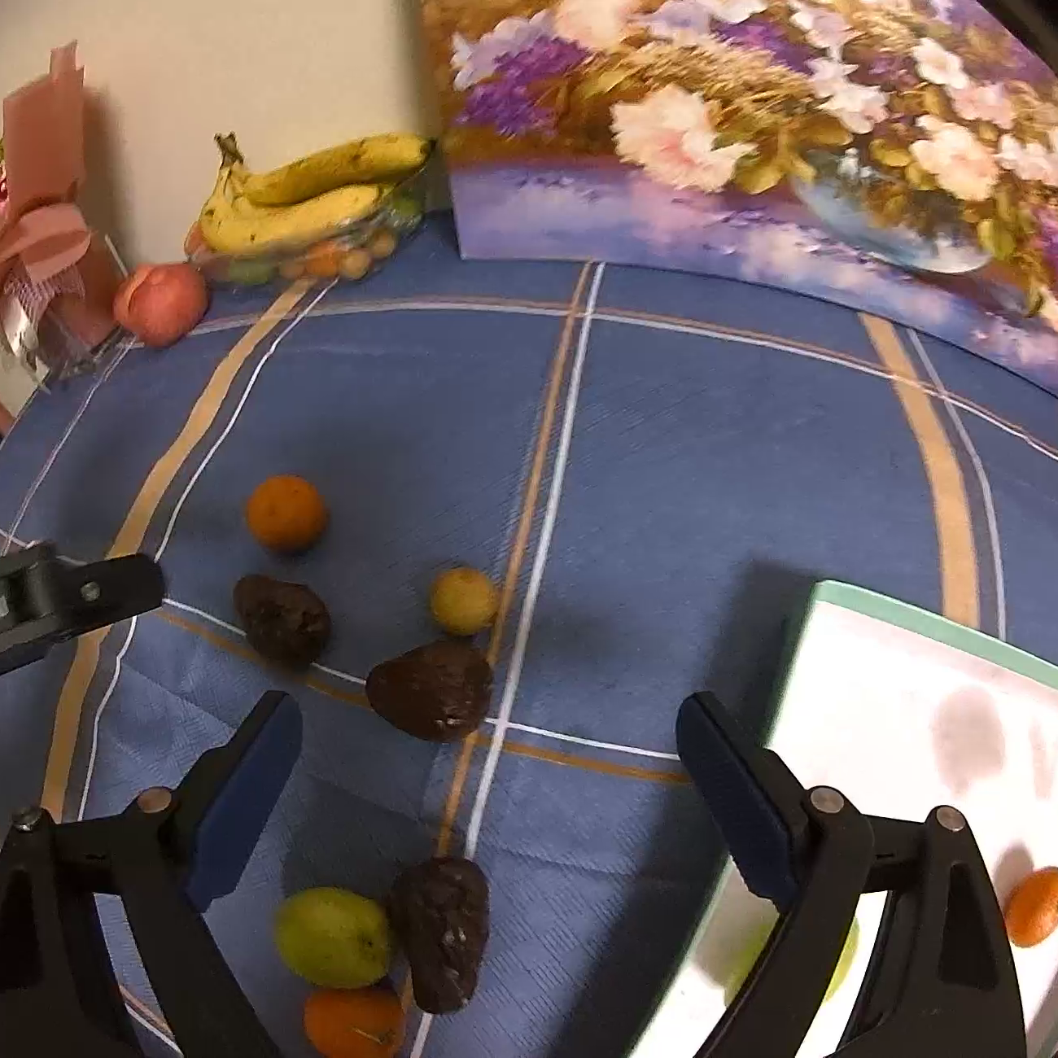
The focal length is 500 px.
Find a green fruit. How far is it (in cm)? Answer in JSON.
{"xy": [331, 934], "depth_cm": 11.1}
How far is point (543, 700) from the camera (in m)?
0.172
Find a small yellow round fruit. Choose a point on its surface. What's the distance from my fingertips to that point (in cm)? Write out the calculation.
Where the fingertips would meet: pixel (489, 696), depth ≈ 12.9 cm
Small yellow round fruit: pixel (462, 601), depth ≈ 17.4 cm
Ahead = object depth - fingertip depth = 17.4 - 12.9 = 4.5 cm
Right of the fingertips ≈ -0.9 cm
Down from the fingertips ≈ -2.2 cm
Straight-line distance = √(ahead² + right² + down²) = √(4.5² + (-0.9)² + (-2.2)²) = 5.1 cm
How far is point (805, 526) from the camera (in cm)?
18.0
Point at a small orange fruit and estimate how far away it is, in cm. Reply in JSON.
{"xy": [286, 512], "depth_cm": 19.8}
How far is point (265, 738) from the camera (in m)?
0.089
